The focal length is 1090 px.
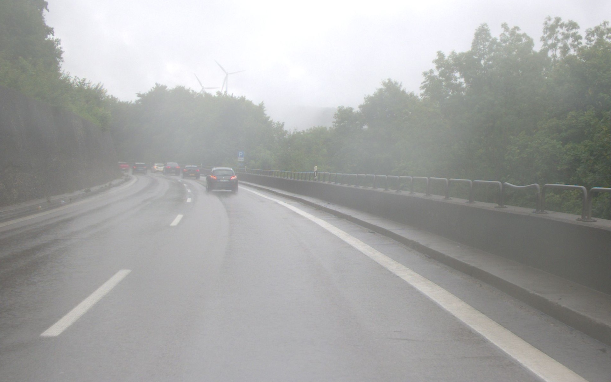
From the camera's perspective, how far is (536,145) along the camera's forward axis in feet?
163

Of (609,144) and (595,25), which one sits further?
(595,25)

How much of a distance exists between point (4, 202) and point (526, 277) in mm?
21856

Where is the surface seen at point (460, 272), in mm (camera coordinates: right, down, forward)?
(2259, 1226, 15684)

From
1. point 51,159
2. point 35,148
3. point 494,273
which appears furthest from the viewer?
point 51,159

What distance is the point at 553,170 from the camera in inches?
1758

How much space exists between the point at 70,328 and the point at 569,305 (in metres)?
4.94

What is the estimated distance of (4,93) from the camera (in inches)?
1460

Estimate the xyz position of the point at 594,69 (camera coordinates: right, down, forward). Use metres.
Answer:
(12.34, -4.95, 46.26)

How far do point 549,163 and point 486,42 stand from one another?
17243 mm

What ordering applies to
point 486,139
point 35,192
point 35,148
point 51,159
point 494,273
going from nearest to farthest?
point 494,273, point 35,192, point 35,148, point 51,159, point 486,139

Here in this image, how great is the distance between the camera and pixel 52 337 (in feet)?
31.5

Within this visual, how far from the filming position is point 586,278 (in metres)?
12.5

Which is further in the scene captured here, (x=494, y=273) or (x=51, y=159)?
(x=51, y=159)

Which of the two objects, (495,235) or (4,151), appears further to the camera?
(4,151)

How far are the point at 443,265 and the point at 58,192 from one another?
28681 mm

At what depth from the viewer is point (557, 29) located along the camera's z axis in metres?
58.0

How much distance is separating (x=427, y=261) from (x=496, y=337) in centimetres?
800

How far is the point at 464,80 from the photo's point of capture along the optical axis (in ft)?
208

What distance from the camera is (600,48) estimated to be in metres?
46.4

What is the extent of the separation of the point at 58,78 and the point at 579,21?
2686 cm

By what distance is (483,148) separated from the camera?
73.5 meters

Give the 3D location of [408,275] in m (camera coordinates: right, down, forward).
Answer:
(1.48, 1.24, 15.36)
